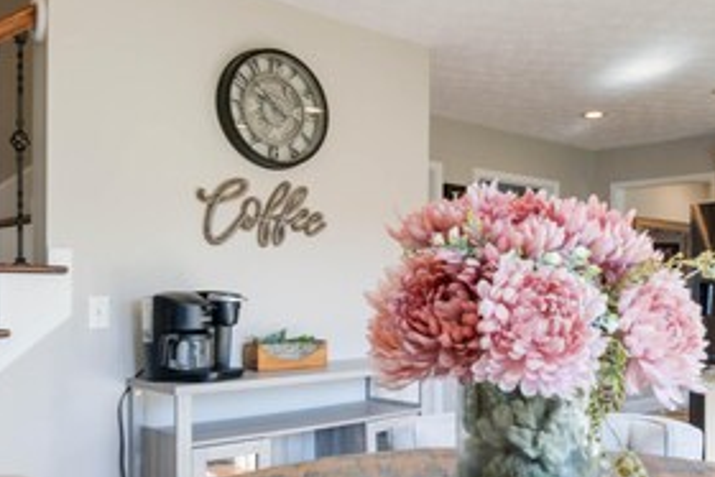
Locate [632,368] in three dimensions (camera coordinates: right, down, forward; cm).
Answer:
(30, 14, 79)

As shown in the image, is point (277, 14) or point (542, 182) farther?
point (542, 182)

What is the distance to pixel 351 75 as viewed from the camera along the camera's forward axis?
3.60 meters

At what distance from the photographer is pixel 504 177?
562cm

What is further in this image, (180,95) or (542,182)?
(542,182)

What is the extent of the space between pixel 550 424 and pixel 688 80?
3.87m

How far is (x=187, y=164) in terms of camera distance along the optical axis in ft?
10.2

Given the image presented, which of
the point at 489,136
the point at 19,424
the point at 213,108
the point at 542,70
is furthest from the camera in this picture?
the point at 489,136

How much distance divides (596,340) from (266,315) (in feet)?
8.61

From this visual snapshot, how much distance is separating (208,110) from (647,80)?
7.86 ft

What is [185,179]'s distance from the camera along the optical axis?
122 inches

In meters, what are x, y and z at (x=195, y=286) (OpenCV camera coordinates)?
(-0.59, 0.20, 3.11)

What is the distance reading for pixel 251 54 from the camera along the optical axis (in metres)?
3.27

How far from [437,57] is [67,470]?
8.29 feet

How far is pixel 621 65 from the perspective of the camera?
3.93 metres

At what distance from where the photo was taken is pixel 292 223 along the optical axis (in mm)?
3380

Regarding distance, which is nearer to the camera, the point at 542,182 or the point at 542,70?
the point at 542,70

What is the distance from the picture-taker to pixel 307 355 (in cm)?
311

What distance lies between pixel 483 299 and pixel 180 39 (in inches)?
103

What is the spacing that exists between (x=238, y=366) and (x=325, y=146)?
1071 mm

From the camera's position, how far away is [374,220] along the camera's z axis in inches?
144

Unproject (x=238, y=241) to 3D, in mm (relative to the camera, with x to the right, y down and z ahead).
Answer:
(-448, 24, 3233)

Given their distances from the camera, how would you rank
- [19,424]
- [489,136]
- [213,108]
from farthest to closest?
1. [489,136]
2. [213,108]
3. [19,424]
